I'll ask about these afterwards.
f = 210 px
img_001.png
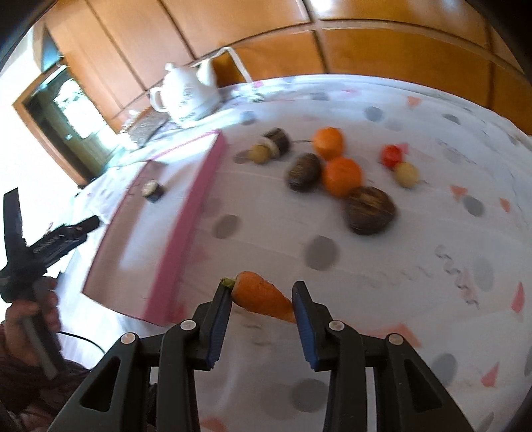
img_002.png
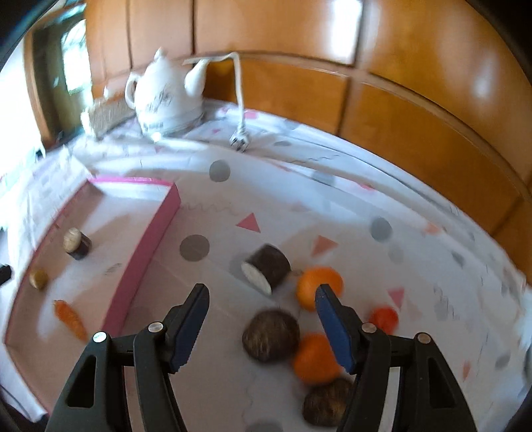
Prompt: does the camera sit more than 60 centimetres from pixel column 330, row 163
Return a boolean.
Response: False

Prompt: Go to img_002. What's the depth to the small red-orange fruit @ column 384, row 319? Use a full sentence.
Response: In camera coordinates, the small red-orange fruit @ column 384, row 319 has a depth of 14.5 centimetres.

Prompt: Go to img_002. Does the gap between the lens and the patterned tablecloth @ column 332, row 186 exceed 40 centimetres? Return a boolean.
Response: False

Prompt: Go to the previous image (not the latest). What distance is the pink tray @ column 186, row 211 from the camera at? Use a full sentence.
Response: The pink tray @ column 186, row 211 has a depth from the camera of 21.3 centimetres.

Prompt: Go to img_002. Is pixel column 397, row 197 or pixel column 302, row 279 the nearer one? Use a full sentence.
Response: Pixel column 397, row 197 and pixel column 302, row 279 differ in depth, and the closer of them is pixel column 302, row 279.

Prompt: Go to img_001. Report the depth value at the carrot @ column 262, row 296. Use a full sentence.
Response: Along the camera's viewing axis, the carrot @ column 262, row 296 is 10.8 centimetres out.

